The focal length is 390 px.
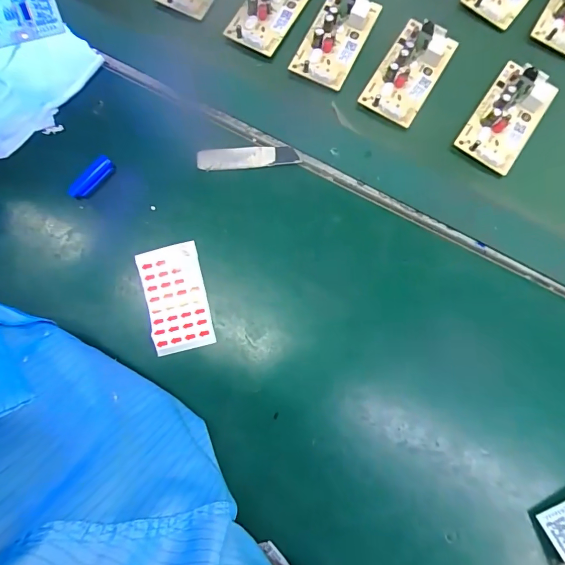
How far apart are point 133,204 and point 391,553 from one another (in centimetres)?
36.2

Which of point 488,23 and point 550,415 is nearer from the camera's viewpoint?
point 550,415

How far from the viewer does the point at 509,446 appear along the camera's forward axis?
0.312 m

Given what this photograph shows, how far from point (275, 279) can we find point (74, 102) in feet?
0.843

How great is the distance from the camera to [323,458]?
12.50 inches

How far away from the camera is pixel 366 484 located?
0.311m

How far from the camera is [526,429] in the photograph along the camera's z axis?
0.314 meters

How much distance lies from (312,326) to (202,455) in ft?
0.469

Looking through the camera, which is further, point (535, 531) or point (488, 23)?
point (488, 23)

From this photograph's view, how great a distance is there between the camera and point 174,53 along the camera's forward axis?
1.294ft

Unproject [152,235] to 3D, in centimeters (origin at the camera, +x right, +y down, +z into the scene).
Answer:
(-12.0, -4.3, 35.4)

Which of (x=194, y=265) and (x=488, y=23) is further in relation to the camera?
(x=488, y=23)

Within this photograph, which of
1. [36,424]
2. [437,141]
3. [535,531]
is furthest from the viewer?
[437,141]

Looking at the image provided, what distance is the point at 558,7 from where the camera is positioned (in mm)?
389

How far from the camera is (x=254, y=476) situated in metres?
0.312

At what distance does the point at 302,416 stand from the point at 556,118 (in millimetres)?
370

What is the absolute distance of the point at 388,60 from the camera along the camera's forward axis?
374mm

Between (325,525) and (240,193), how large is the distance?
0.288 metres

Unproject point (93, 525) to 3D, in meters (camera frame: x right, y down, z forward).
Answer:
(-0.082, 0.106, 0.168)

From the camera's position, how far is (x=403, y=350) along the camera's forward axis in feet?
1.084

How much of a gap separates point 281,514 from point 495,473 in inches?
6.84

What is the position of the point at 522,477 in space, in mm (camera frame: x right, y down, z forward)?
(190, 155, 305)

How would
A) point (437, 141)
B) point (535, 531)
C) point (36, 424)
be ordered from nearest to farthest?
1. point (36, 424)
2. point (535, 531)
3. point (437, 141)
